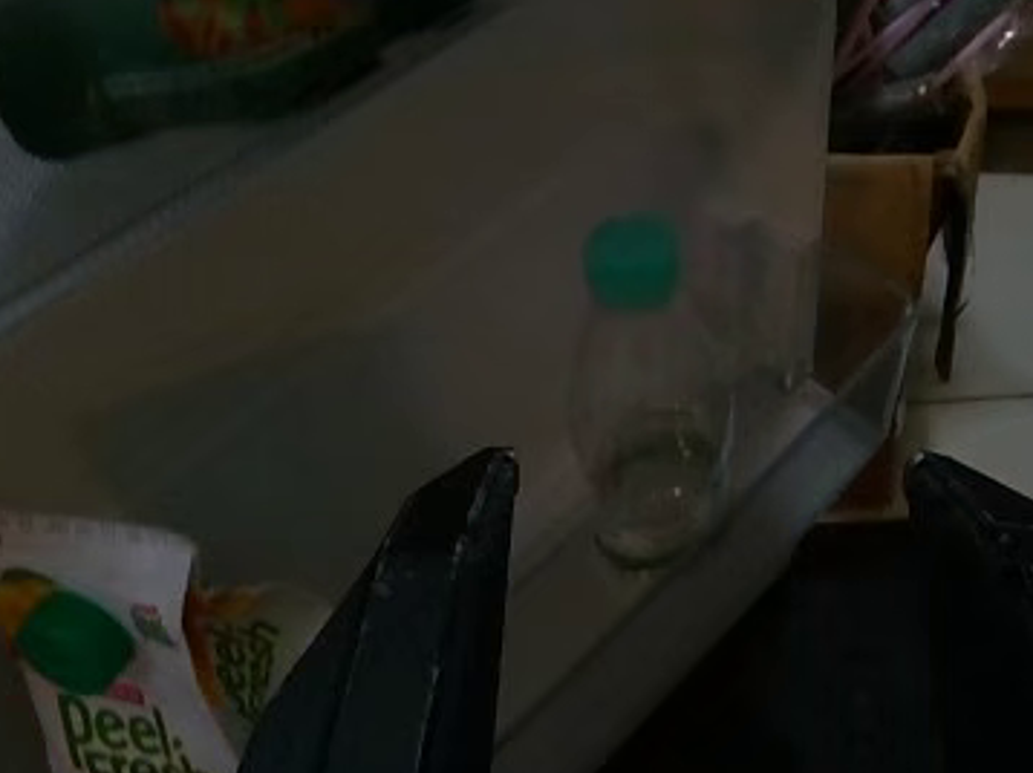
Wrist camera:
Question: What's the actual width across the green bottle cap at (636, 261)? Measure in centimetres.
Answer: Close to 3.1 cm.

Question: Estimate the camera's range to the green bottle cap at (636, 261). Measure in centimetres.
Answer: The green bottle cap at (636, 261) sits about 37.9 cm away.

